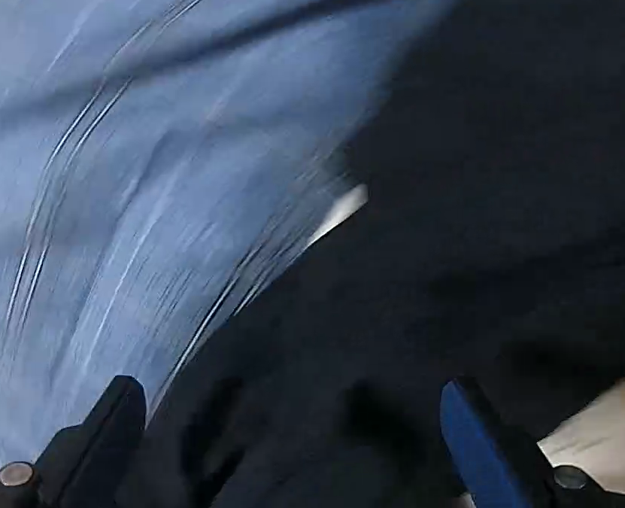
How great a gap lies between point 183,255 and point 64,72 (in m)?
0.176

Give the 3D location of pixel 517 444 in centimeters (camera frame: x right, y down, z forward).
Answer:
(4.2, 3.8, 8.1)

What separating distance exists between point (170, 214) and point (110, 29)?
0.492ft

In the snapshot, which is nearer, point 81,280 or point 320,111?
point 320,111

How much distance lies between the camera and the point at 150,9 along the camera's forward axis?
0.925 feet

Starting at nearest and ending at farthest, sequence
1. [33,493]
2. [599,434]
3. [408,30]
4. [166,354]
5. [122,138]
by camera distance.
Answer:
[33,493]
[599,434]
[408,30]
[122,138]
[166,354]

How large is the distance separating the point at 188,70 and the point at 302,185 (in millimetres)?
116

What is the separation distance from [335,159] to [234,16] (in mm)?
121

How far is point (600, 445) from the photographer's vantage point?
0.373ft

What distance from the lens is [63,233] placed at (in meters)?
0.356

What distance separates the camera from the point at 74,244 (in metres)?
0.359

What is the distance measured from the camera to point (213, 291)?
36.3 cm

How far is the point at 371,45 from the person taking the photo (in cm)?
29.1

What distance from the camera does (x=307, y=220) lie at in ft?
1.098

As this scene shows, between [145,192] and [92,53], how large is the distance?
11.7cm

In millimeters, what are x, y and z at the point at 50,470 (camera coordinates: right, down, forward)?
(-48, 40, 69)

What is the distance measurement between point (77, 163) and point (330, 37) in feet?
0.715

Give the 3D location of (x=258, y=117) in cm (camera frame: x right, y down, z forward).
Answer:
(-3.7, -9.5, 31.0)

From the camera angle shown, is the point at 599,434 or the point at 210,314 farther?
the point at 210,314

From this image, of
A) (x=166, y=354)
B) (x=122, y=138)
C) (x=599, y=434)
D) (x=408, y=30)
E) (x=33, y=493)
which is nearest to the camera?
(x=33, y=493)

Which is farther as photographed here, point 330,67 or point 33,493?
point 330,67

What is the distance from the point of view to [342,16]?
0.928 ft

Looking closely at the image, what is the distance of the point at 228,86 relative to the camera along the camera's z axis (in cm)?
30.3
